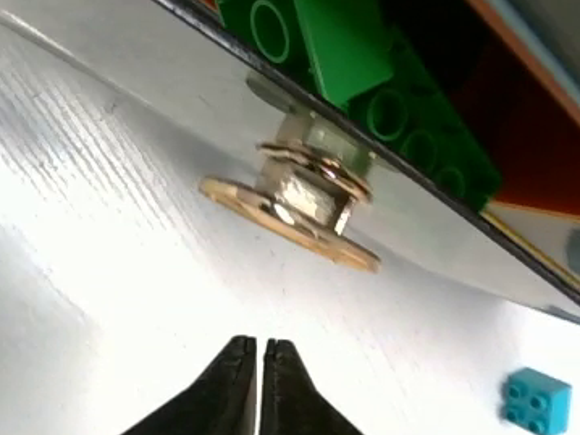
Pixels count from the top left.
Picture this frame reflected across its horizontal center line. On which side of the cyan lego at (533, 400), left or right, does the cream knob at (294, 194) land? left
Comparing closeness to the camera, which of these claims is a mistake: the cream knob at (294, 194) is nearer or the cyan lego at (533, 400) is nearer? the cyan lego is nearer
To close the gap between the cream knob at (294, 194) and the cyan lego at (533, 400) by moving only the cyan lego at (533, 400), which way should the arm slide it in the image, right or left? left
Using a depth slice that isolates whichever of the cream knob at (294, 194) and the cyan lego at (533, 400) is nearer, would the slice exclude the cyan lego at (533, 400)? yes
